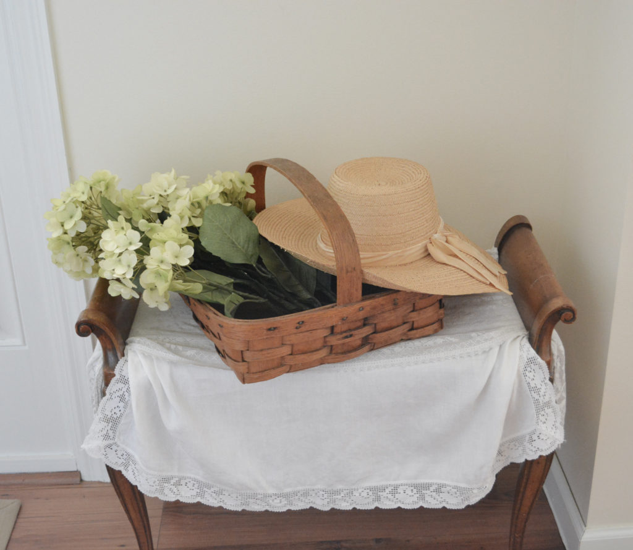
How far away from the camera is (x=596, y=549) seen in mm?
1563

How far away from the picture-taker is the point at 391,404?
1.22 m

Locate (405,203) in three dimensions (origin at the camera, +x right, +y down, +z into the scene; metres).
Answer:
(0.16, -0.13, 1.21)

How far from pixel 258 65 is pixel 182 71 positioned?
0.17 m

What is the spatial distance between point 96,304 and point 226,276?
9.9 inches

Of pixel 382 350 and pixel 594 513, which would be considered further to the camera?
pixel 594 513

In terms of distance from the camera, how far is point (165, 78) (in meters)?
1.48

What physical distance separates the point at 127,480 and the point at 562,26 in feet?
4.39

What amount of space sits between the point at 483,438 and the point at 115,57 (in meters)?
1.10

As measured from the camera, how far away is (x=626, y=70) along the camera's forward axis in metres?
1.25

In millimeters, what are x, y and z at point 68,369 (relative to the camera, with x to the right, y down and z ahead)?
(-648, 247, 1735)

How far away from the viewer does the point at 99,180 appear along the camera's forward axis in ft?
3.98

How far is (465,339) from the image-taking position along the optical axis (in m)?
1.25

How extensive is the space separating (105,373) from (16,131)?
0.64 metres

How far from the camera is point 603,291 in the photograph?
138cm

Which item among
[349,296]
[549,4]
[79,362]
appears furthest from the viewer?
[79,362]

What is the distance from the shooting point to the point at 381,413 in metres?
1.23

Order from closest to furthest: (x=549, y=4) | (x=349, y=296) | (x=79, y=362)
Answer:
(x=349, y=296)
(x=549, y=4)
(x=79, y=362)

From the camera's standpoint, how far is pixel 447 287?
118 cm

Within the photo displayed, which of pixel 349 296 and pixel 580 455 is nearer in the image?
pixel 349 296

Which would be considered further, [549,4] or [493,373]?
[549,4]

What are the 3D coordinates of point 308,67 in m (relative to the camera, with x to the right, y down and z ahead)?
(-0.02, -0.46, 1.48)

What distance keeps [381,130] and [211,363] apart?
69 cm
